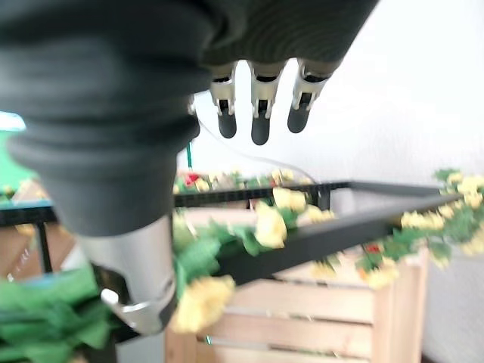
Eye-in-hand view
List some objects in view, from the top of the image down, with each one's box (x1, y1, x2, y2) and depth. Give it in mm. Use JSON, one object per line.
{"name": "black metal frame", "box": [0, 181, 461, 342], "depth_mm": 238}
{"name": "yellow artificial flower", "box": [254, 202, 287, 248], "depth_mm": 198}
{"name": "yellow artificial flower", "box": [439, 205, 454, 219], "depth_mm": 396}
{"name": "yellow artificial flower", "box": [401, 212, 445, 230], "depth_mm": 355}
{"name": "yellow artificial flower", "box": [430, 251, 450, 269], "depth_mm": 352}
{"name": "yellow artificial flower", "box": [360, 258, 399, 290], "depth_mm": 324}
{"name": "yellow artificial flower", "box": [172, 276, 235, 334], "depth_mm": 150}

